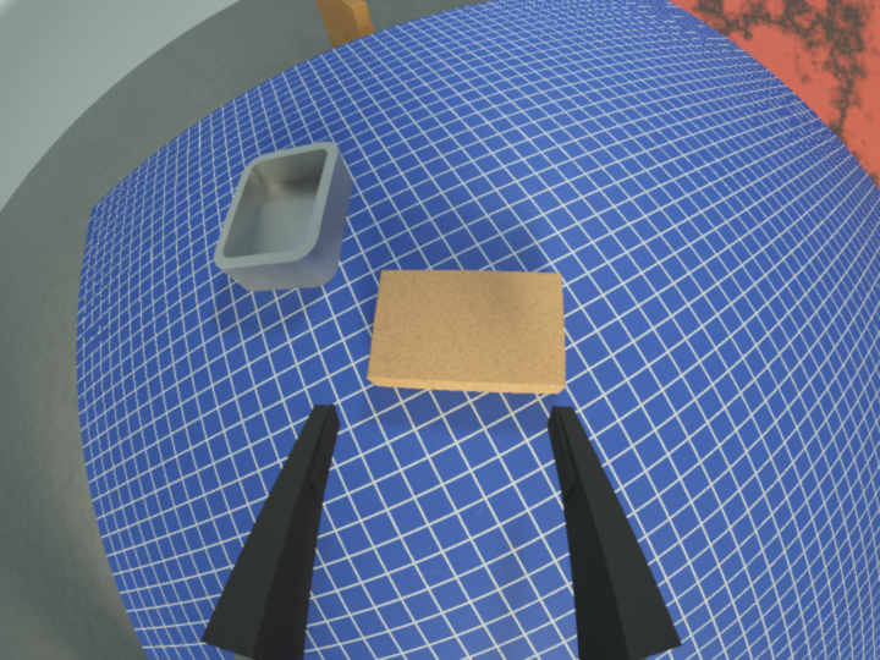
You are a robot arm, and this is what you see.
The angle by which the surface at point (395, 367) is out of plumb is 90 degrees.
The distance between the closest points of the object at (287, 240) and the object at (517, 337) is 0.04 metres.
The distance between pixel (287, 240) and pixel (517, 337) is 0.17 metres.
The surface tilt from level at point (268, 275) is 90 degrees.
